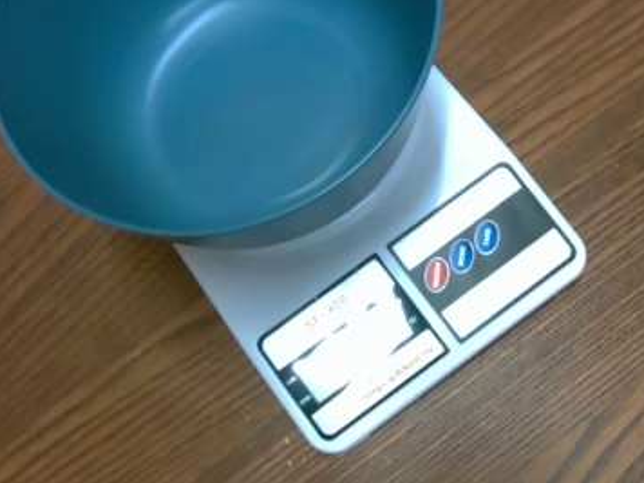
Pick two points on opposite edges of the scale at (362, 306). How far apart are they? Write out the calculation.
Real span ≈ 15.1 cm
Edge pixels: (250, 357), (517, 163)
Span in the image = √((517 - 250)² + (357 - 163)²) = 330 px
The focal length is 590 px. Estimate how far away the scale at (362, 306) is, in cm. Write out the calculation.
Depth = focal length · real span / span in the image = 590 · 15.1 / 330 = 27.0 cm
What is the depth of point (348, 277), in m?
0.267
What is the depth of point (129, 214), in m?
0.227
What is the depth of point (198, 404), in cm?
28.2
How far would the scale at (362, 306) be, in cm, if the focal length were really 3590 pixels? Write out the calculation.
Depth = focal length · real span / span in the image = 3590 · 15.1 / 330 = 164.3 cm
